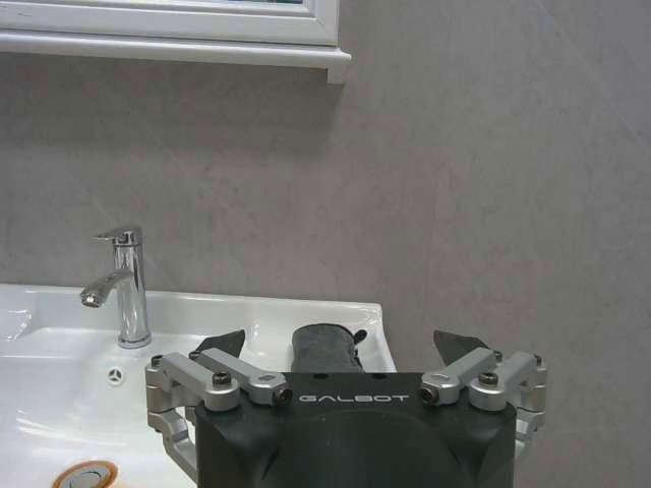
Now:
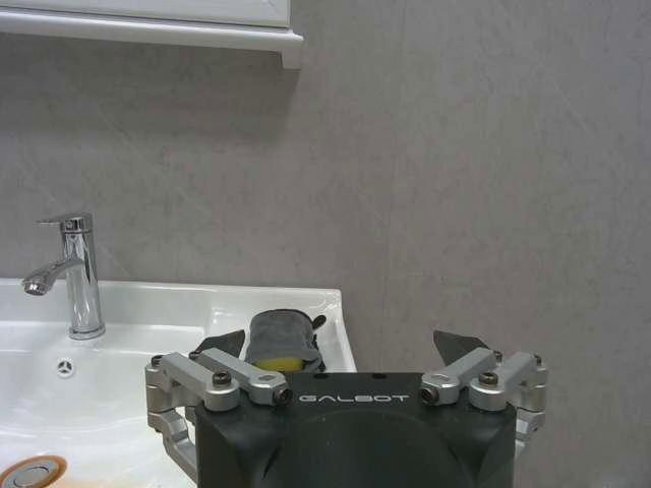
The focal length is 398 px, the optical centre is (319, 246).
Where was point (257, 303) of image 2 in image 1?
[299, 317]
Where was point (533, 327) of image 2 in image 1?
[579, 346]
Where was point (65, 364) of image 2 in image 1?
[115, 372]
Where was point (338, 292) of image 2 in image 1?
[378, 306]
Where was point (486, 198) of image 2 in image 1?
[531, 213]
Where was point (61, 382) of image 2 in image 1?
[111, 390]
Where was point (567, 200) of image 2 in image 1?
[617, 216]
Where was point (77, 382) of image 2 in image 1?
[126, 390]
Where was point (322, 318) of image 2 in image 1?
[363, 333]
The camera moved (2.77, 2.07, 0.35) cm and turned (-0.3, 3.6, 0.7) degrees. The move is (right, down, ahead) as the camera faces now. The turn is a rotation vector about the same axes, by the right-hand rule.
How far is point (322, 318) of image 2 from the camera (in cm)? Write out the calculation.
Match in image 1: (363, 333)
Lens distortion: small
Corrected for the turn = (363, 333) rotated by (0.3, -3.6, -0.7) degrees = (339, 330)
Parallax in x = 339 − 322 = 17 px
Pixels from centre = 339 − 319 = 20 px
Depth = (focal length × move right − pixels from centre × move ahead) / parallax = (398 × 2.77 − 20 × 0.35) / 17 = (1102.46 − 7) / 17 = 1095.46 / 17 = 64.4 cm
